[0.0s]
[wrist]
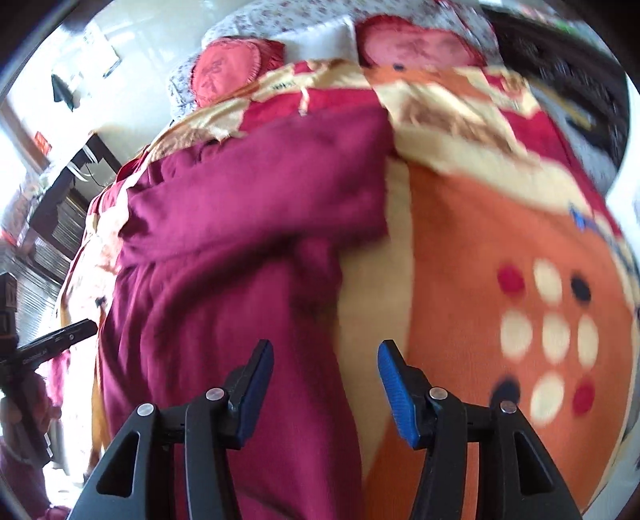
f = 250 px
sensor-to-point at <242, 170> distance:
23 cm
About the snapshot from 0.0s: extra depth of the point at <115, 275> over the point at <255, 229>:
10 cm
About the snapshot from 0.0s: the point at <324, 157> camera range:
20 cm
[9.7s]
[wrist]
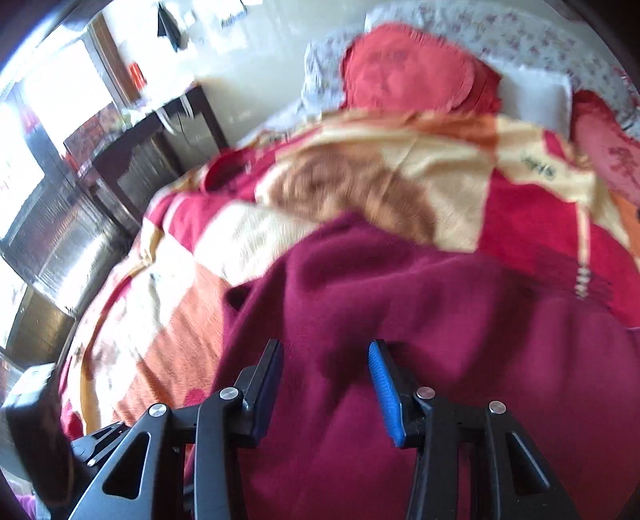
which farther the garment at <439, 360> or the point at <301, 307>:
the point at <301, 307>
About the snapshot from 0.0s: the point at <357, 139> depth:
19 cm
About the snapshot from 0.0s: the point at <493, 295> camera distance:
17 cm
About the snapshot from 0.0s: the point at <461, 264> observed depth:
18 cm
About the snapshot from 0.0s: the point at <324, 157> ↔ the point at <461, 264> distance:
15 cm
